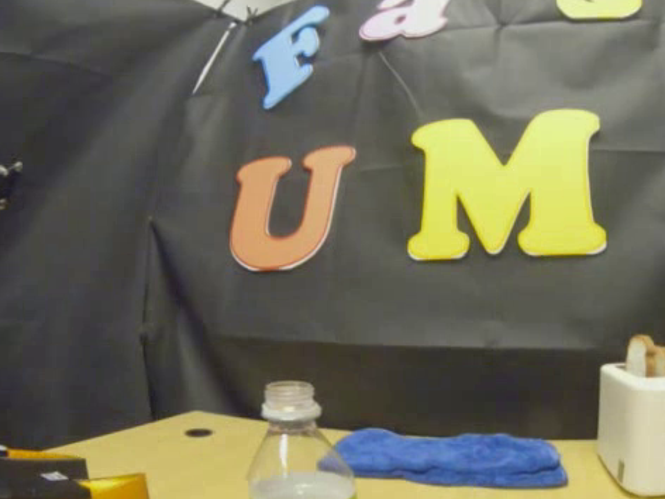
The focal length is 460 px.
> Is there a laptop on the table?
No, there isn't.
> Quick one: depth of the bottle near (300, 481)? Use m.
0.204 m.
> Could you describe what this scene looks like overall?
A light wooden table stands in front of a black sheet hung as a backdrop, with big colourful letters stuck on it. On the table are a clear bottle, a folded blue cloth and a white container at the right edge. Part of a black and orange object shows in the lower left corner.
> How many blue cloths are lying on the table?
Just one.
